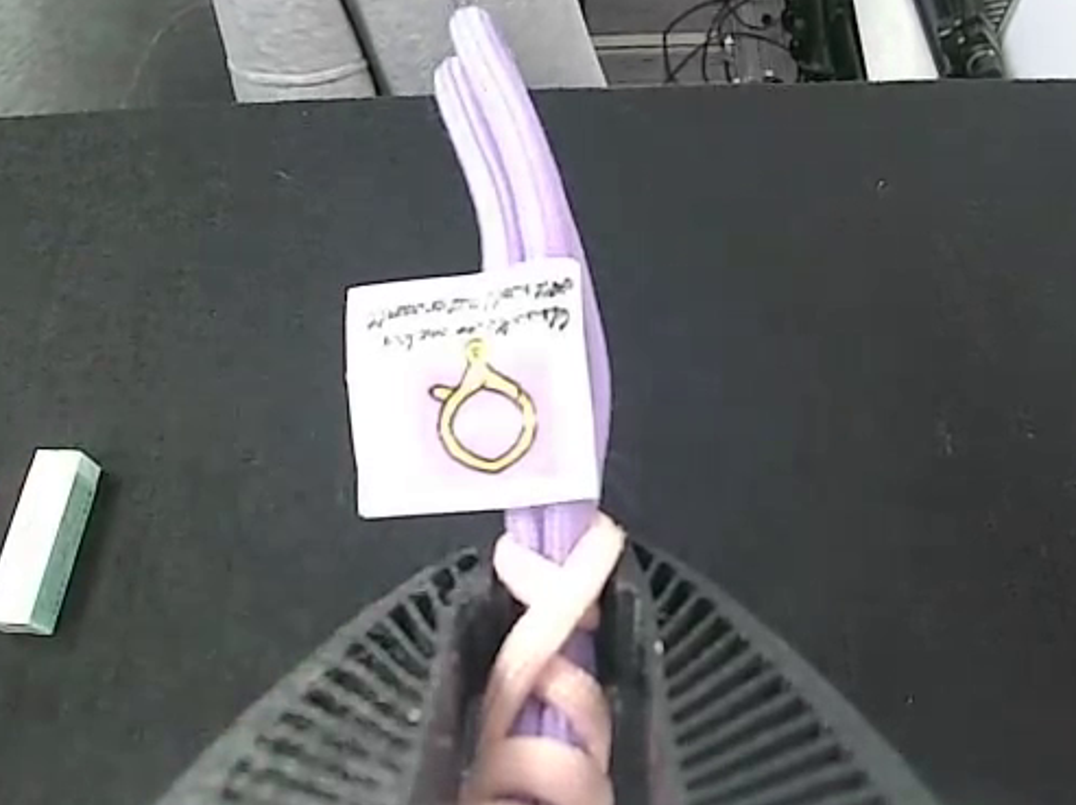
Question: Longest visible extent of the pale green eraser? Use cm. Roughly is fine. Number only.
Answer: 6

